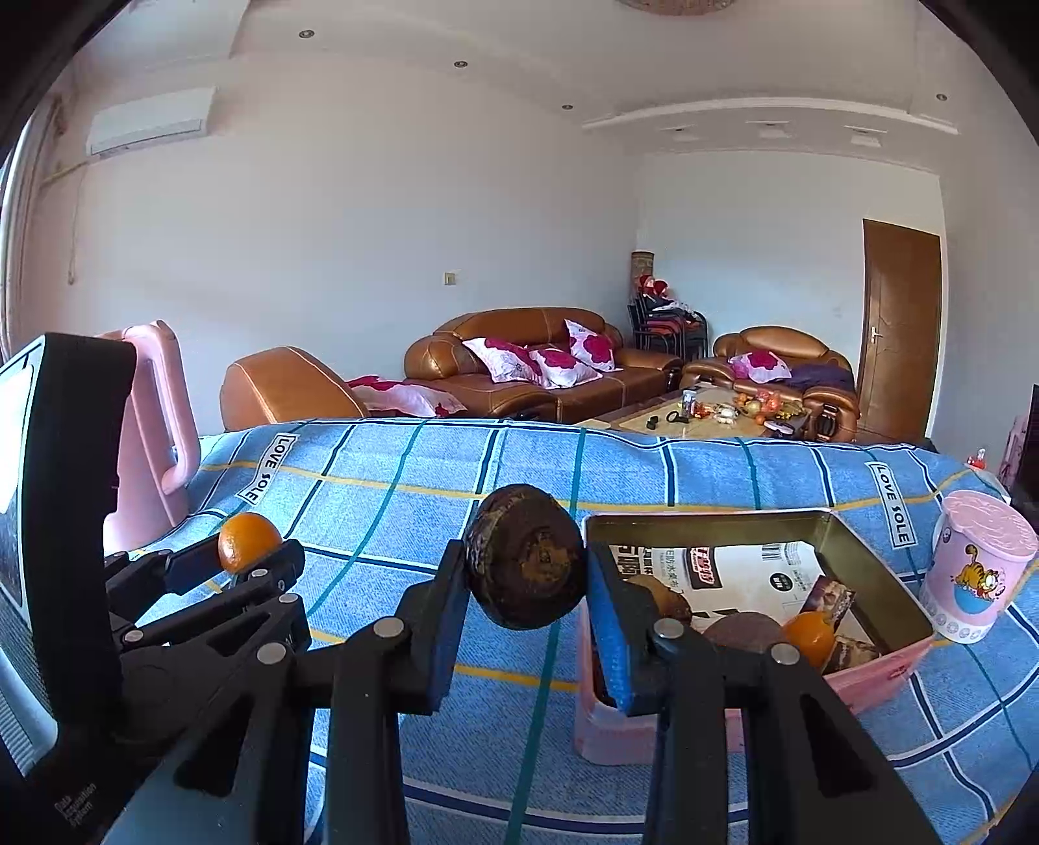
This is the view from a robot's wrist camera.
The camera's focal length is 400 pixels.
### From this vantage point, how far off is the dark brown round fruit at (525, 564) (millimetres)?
105 millimetres or so.

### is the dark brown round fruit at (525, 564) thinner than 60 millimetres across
Yes.

